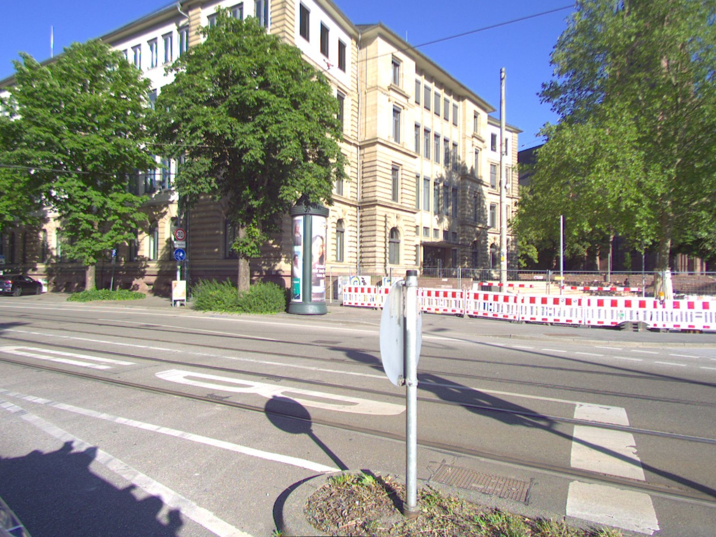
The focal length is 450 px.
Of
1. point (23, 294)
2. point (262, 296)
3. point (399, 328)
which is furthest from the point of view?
point (23, 294)

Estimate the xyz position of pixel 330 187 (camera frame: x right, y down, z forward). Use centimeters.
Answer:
(-125, -362, 2041)

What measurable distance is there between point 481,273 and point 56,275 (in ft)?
130

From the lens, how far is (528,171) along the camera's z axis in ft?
102

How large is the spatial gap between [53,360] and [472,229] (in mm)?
41903

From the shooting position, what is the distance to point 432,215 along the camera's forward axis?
40.4m

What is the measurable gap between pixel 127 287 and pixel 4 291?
26.3ft

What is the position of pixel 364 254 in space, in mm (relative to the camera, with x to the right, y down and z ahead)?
(437, -1037, 33245)

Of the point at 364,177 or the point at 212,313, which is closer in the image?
the point at 212,313

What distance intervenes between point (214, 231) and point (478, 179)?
1169 inches

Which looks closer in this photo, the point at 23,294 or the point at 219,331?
the point at 219,331

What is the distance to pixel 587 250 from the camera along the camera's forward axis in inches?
2864

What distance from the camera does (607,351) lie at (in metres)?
10.2

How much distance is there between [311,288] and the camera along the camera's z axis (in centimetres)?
1802

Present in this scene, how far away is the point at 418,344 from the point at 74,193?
2172 cm

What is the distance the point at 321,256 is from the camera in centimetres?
1837

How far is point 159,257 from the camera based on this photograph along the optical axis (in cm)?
3068

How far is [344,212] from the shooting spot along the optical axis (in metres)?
31.7

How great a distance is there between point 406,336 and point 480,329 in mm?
3382

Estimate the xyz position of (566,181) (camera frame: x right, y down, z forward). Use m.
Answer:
(12.11, -4.92, 26.72)

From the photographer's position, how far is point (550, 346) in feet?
36.4

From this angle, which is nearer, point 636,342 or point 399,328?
point 636,342

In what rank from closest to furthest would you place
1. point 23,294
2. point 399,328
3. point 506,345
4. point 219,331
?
point 506,345
point 219,331
point 399,328
point 23,294
